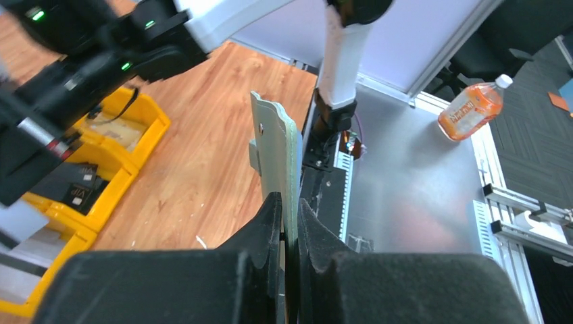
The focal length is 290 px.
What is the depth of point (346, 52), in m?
0.445
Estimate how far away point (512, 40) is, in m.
1.987
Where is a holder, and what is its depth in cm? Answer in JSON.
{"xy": [277, 156], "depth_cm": 11.1}
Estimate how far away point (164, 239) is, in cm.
48.2
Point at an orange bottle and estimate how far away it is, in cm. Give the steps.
Location: (472, 107)
Edges: (465, 89), (489, 121)
Size in the image = sqrt((489 - 465)^2 + (121 - 89)^2) = 40 px
True size: about 10.4 cm
Depth = focal length * true size / size in the image = 290 * 10.4 / 40 = 75.4 cm
